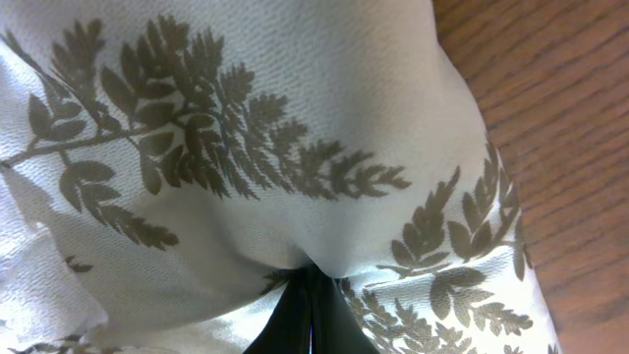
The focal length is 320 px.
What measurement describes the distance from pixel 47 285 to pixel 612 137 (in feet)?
0.51

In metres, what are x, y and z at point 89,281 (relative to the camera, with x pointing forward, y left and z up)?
(0.090, 0.063, -0.030)

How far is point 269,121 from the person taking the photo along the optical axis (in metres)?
0.07

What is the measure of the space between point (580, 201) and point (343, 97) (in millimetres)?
77

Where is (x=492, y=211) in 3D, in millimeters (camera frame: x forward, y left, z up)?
(85, -49, -10)

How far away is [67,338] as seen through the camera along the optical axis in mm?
98

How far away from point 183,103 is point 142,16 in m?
0.02

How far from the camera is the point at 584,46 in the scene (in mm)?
71

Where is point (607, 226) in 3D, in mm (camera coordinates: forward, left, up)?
(94, -88, -15)

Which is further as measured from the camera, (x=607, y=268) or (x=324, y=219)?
(x=607, y=268)

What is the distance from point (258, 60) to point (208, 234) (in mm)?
49

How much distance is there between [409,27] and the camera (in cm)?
6.3

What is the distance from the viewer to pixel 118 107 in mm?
71

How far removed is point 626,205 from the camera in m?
0.09

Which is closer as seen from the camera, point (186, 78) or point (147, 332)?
point (186, 78)

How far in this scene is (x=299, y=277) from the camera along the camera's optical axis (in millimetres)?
85

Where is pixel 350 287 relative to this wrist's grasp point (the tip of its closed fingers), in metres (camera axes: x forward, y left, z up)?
(0.000, -0.012, 0.001)

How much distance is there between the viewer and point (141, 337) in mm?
103

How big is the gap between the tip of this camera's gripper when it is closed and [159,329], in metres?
0.05

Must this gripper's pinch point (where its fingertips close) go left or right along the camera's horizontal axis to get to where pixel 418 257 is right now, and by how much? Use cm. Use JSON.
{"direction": "right", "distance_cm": 2.9}

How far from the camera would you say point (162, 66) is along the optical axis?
69 mm

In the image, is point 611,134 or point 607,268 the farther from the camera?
point 607,268

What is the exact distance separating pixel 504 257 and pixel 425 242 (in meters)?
0.03

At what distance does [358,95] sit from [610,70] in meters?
0.06
